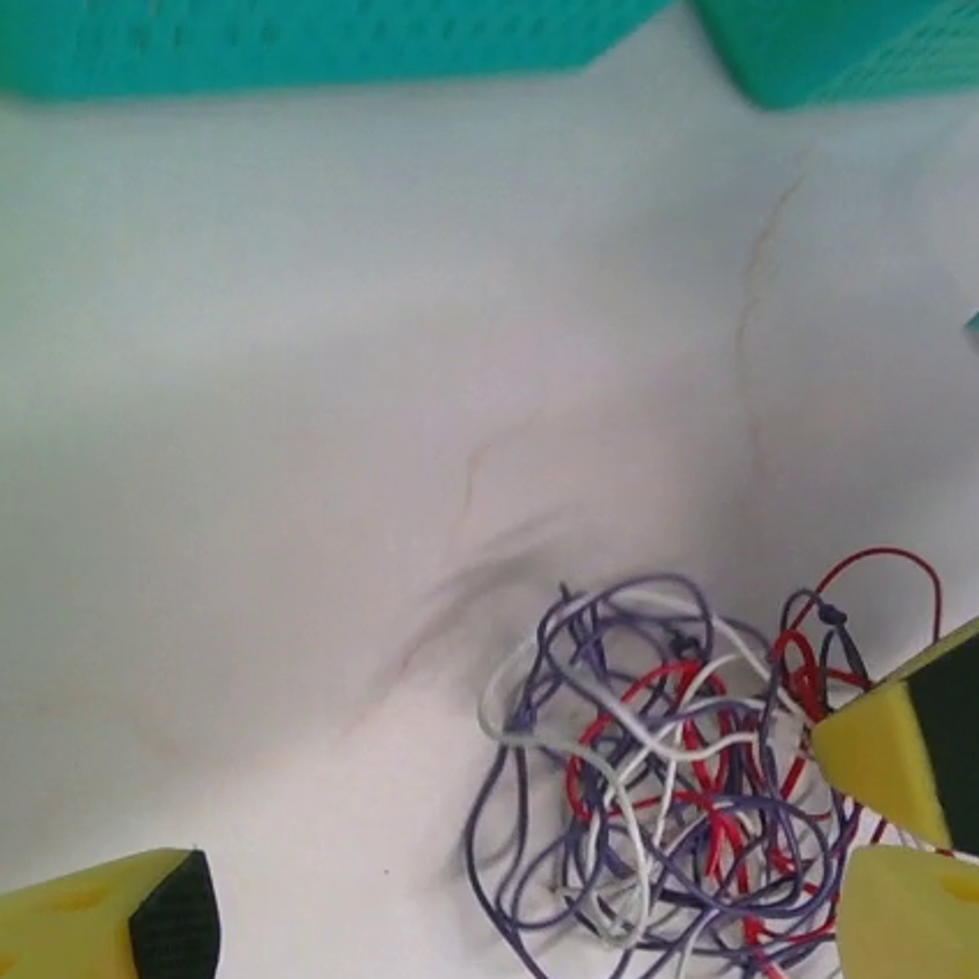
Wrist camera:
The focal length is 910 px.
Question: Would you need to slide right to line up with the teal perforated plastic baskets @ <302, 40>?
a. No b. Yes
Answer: a

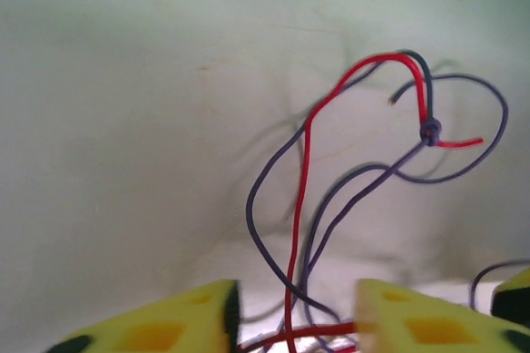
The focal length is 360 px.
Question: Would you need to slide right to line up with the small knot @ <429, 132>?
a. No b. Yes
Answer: b

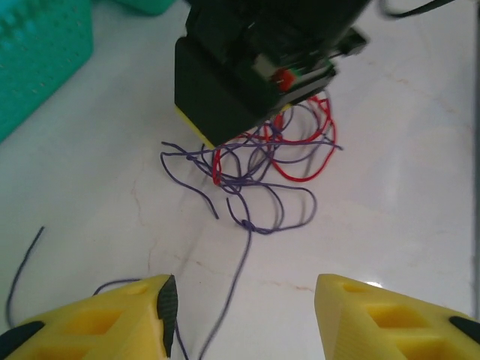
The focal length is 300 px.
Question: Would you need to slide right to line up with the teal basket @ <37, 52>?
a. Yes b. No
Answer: b

